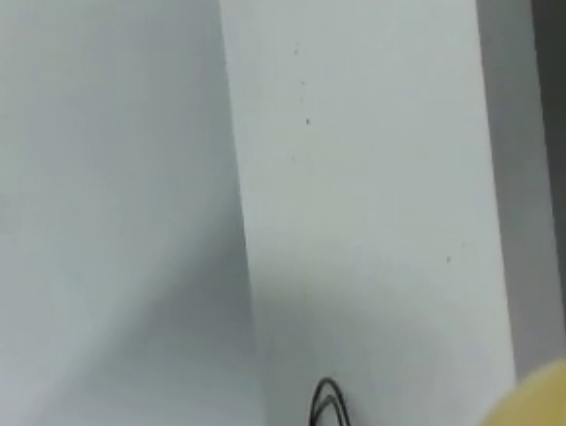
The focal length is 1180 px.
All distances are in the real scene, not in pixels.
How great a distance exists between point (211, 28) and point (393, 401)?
40.8 centimetres

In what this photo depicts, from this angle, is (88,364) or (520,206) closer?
(520,206)

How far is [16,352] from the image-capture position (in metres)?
1.031

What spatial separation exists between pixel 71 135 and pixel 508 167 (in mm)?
488

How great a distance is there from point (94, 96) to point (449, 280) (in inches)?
16.99

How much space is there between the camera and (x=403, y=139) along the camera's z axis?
2.511 ft

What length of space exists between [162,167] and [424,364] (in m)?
0.378

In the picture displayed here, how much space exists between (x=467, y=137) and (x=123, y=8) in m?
0.453

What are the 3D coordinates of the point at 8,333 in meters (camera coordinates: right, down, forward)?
(-0.243, 0.107, 1.027)

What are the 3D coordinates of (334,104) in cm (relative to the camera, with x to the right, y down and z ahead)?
(3.7, -7.9, 86.4)

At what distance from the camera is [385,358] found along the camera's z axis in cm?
84.2

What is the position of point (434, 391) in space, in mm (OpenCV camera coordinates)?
(97, 115, 774)

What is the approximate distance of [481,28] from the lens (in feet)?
2.151

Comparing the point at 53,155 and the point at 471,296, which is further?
the point at 53,155

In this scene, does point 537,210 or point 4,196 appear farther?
point 4,196

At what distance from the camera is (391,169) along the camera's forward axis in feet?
2.586

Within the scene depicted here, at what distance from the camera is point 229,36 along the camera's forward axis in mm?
1072

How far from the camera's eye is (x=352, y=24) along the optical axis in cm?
81.3

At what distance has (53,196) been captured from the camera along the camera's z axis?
103.6cm

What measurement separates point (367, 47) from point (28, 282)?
0.406 m

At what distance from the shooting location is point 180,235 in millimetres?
1083
